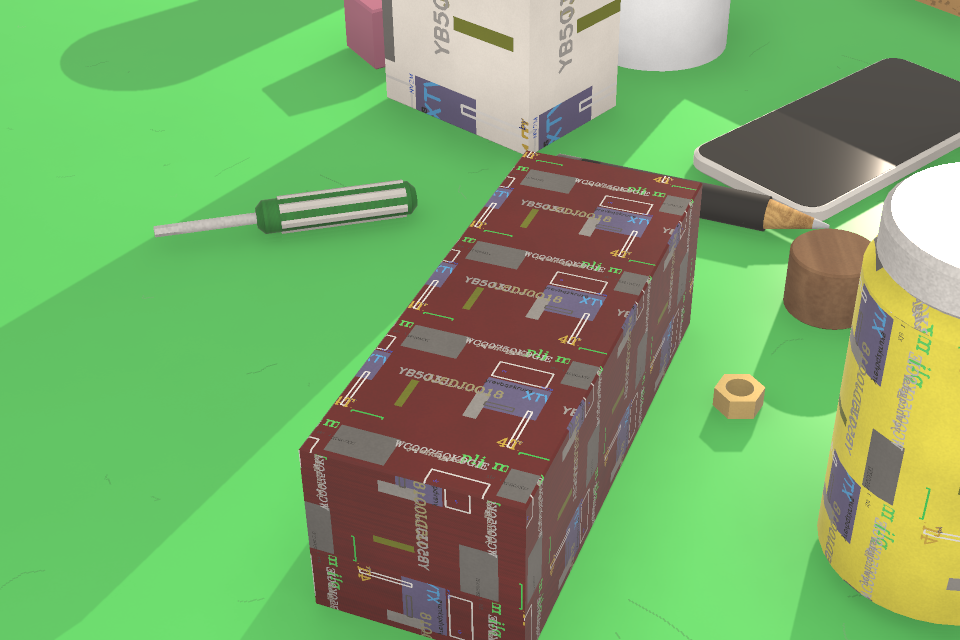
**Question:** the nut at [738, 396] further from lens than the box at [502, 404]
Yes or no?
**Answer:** yes

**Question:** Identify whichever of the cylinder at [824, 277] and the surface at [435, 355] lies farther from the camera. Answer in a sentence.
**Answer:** It's the cylinder at [824, 277].

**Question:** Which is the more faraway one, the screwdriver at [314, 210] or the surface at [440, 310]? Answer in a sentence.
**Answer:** The screwdriver at [314, 210] is farther.

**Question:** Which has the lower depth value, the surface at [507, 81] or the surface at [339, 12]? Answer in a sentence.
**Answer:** The nearer one is the surface at [507, 81].

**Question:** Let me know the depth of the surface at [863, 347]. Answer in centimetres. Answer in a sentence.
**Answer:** I'd estimate 40.7 centimetres.

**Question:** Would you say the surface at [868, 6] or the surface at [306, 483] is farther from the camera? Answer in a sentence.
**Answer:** That's the surface at [868, 6].

